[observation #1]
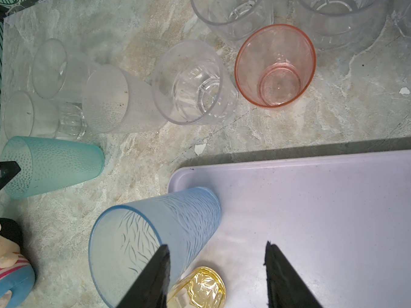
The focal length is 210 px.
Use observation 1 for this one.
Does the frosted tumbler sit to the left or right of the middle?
left
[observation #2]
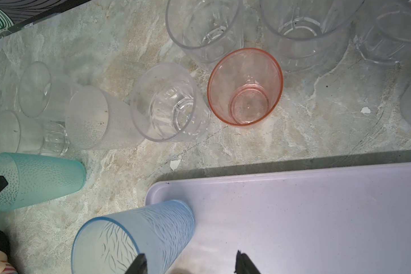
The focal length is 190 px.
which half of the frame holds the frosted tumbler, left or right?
left
